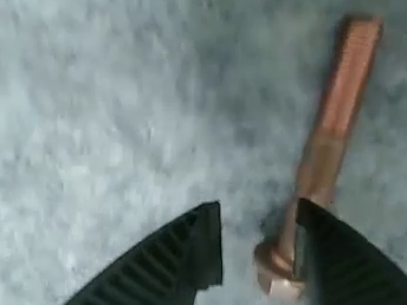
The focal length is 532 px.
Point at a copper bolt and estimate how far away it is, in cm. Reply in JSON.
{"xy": [331, 128], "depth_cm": 13.0}
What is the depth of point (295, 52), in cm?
13.1
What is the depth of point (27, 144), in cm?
14.1
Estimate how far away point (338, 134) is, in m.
0.131
